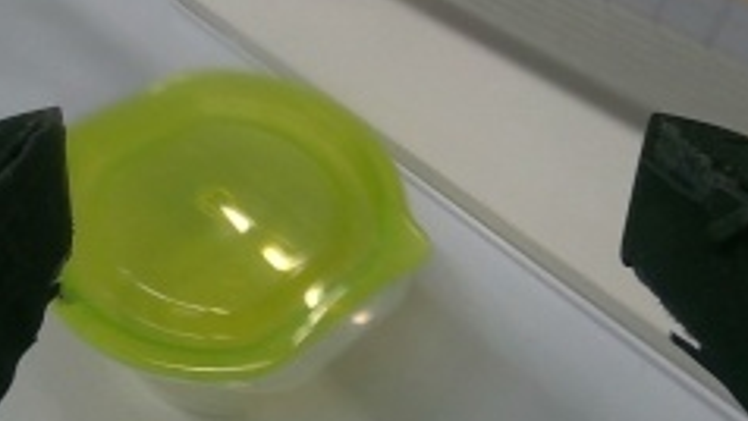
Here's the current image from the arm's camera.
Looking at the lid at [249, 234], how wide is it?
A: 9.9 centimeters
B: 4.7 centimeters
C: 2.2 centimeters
A: 9.9 centimeters
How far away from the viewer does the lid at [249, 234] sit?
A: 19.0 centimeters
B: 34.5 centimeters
A: 19.0 centimeters
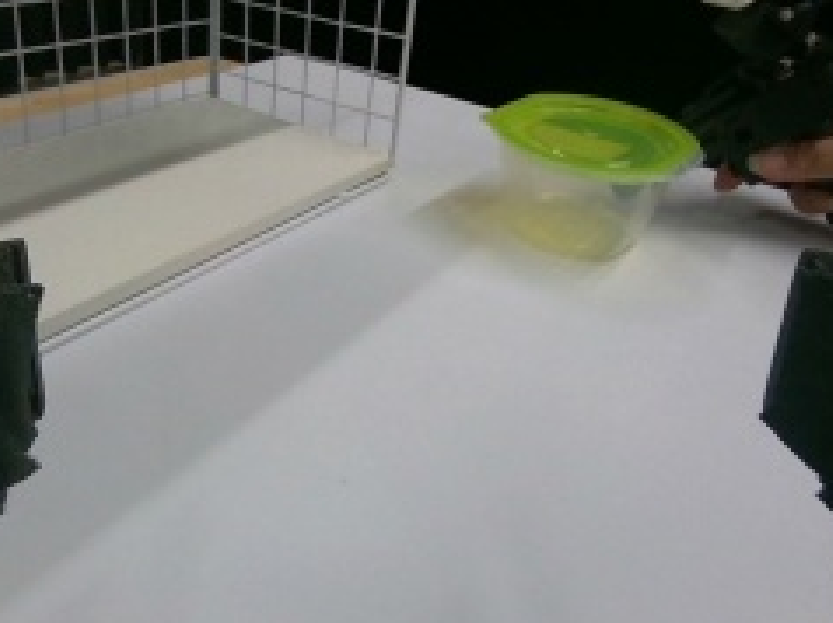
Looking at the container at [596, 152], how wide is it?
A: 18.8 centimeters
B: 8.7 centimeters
B: 8.7 centimeters
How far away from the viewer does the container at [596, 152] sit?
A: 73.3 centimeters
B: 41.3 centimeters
B: 41.3 centimeters
